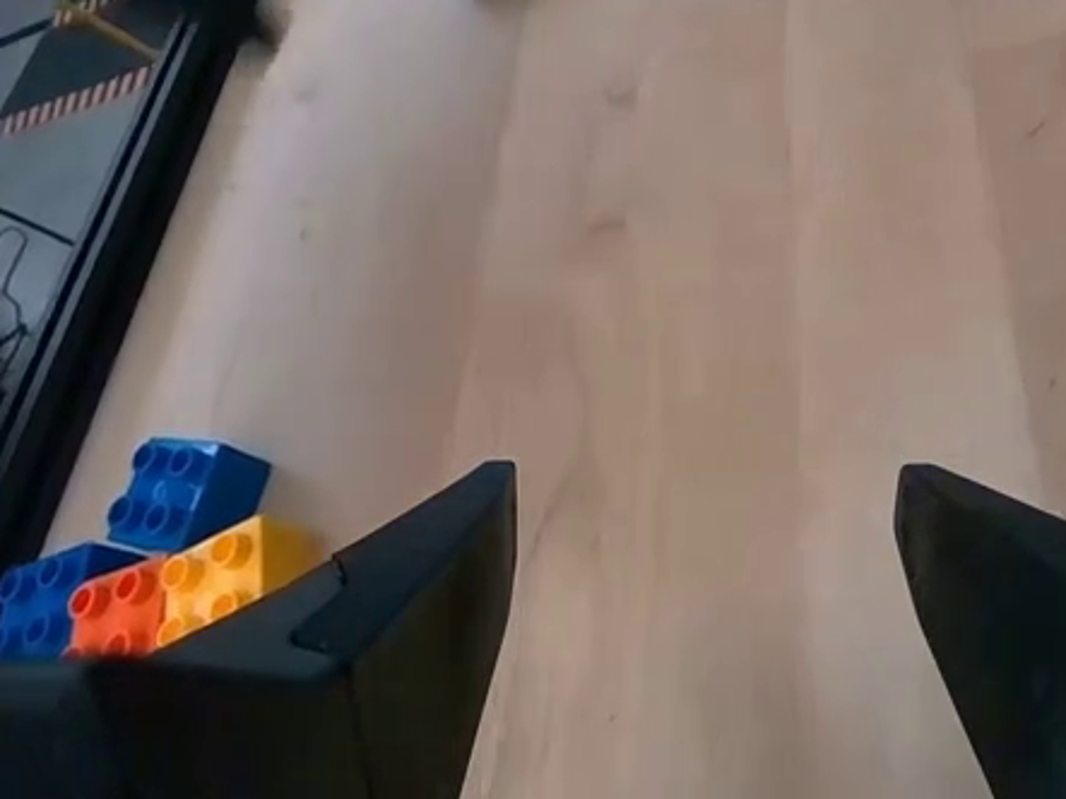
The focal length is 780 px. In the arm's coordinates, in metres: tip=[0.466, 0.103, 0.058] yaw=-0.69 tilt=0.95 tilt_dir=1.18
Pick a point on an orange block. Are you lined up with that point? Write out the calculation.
Orange block: at (119, 602)
Spot straight below the gripper: (804, 609)
Error right in the image: about -0.172 m
Error up in the image: about 0.011 m
Image right, in the arm's axes = (cos(yaw), sin(yaw)) = (cos(-0.69), sin(-0.69)) = (0.771, -0.637)
Image up, in the arm's axes = (-sin(yaw), cos(yaw)) = (0.637, 0.771)
Move = error right * image right + error up * image up = -0.172 * (0.771, -0.637) + 0.011 * (0.637, 0.771) = (-0.126, 0.118) m
Target = tip + move = (0.466, 0.103) + (-0.126, 0.118) = (0.340, 0.221) m
Length of the move = sqrt((-0.126)^2 + 0.118^2) = 0.173 m
Lined up (within 0.02 m)? 0.173 >= 0.02, so no
